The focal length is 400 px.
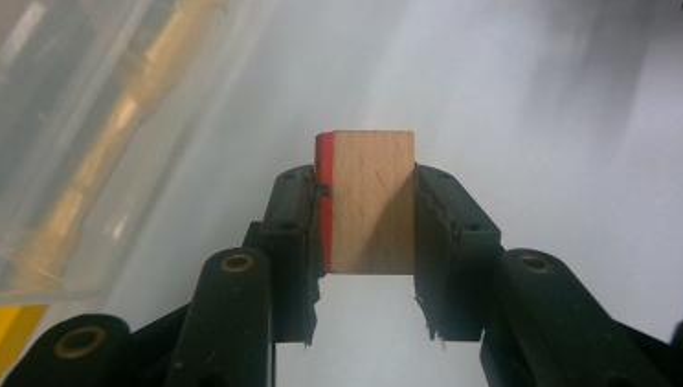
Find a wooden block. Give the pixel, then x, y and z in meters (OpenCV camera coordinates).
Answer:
(373, 199), at (0.007, 0.001, 0.087)

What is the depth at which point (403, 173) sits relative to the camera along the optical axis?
8.8 centimetres

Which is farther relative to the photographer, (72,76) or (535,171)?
(535,171)

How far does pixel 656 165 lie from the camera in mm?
274

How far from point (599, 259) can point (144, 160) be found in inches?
11.64

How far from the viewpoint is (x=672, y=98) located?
0.945ft

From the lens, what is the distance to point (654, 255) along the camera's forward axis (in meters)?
0.258

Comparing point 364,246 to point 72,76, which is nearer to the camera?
point 364,246

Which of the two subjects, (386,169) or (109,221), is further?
(109,221)

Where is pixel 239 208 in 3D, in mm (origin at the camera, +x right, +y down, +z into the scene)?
(-64, 9, 248)

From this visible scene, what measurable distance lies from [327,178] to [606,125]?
27.1 centimetres

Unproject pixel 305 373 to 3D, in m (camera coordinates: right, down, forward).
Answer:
(-0.021, 0.102, 0.227)

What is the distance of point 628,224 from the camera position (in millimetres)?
262

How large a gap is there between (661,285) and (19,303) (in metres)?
0.371

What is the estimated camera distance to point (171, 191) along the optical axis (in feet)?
0.814

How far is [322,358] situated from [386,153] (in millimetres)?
177

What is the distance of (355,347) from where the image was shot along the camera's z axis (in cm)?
23.2

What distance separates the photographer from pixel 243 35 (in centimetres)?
28.0
